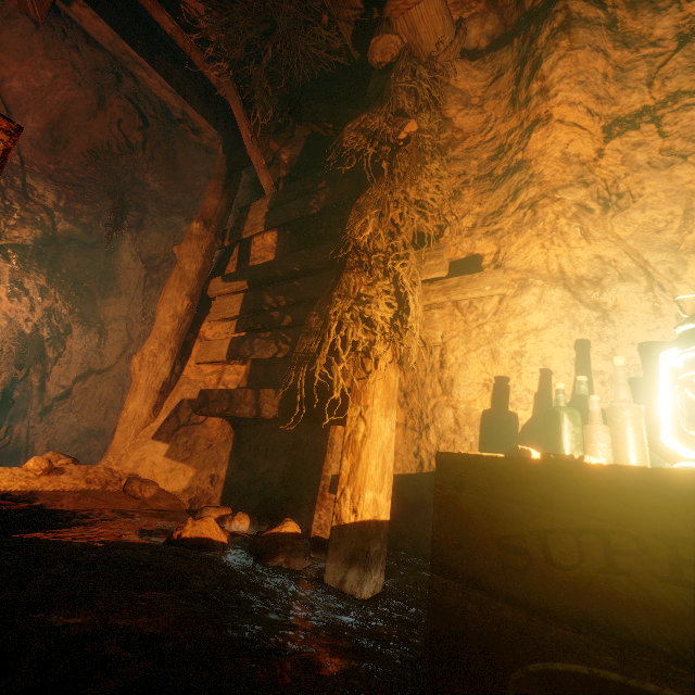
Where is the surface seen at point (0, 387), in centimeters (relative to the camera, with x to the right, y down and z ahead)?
(-679, 78, 680)

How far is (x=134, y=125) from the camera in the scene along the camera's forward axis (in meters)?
4.77

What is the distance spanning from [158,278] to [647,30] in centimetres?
604

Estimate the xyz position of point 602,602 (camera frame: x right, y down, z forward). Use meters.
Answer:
(0.45, 0.45, 0.62)

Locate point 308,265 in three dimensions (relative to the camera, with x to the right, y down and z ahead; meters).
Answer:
(-0.34, -0.73, 3.10)

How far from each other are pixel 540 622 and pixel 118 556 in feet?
4.29

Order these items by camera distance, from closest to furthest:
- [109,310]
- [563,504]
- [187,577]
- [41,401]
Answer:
1. [563,504]
2. [187,577]
3. [109,310]
4. [41,401]

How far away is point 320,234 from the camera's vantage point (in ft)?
11.8

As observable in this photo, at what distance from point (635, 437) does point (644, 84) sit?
2.27 m

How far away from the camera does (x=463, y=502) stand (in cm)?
86

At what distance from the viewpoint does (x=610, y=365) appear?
2.06 meters

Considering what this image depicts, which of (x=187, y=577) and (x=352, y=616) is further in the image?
(x=352, y=616)

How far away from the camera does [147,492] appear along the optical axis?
263 centimetres

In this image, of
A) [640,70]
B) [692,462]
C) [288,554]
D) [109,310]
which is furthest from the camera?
[109,310]

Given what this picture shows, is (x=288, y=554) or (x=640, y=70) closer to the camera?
(x=288, y=554)

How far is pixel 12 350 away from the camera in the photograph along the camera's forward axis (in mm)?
6930

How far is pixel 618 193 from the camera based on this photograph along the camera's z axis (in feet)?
6.93

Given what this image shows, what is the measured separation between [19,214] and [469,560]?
772cm

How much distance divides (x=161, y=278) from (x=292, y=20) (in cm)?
386

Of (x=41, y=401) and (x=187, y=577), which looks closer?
(x=187, y=577)

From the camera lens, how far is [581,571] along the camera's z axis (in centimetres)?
65

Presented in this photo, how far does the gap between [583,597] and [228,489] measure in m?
2.83

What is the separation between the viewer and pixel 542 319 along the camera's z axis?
7.04ft
